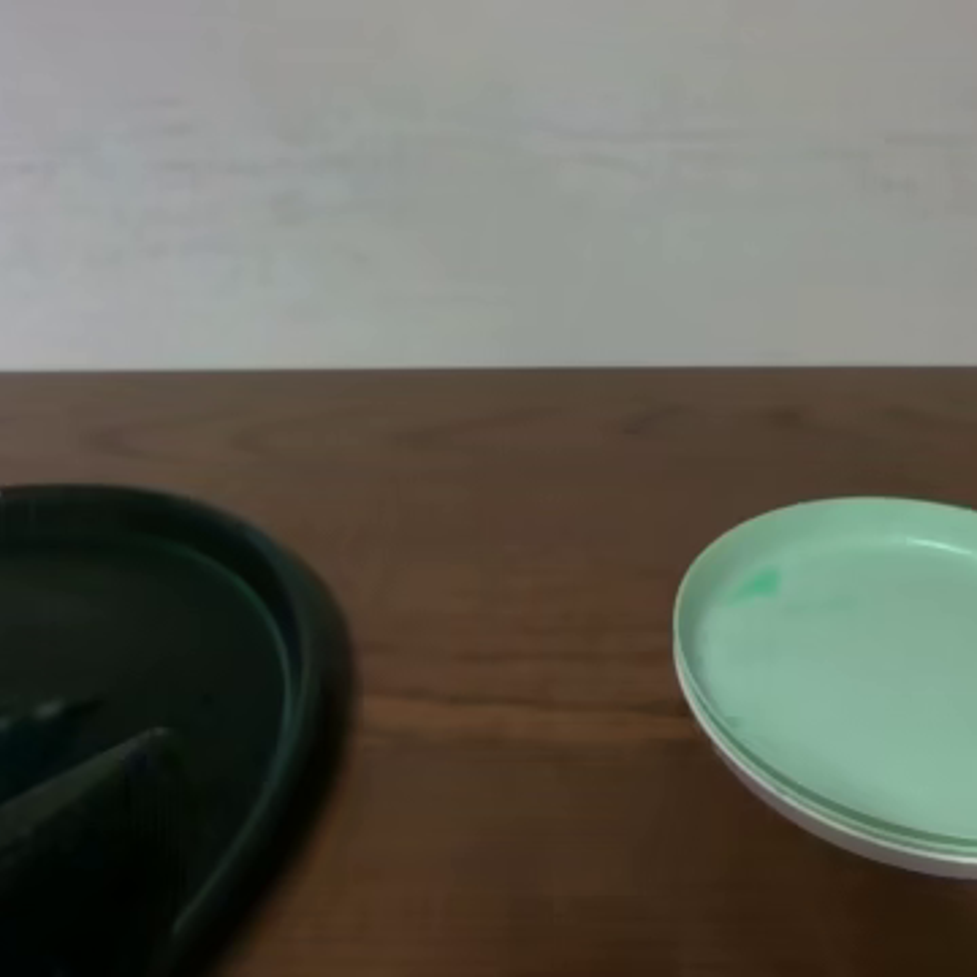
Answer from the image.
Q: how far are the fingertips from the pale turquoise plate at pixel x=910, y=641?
The gap is 28.5 cm.
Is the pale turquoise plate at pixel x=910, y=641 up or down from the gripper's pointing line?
Move the gripper down.
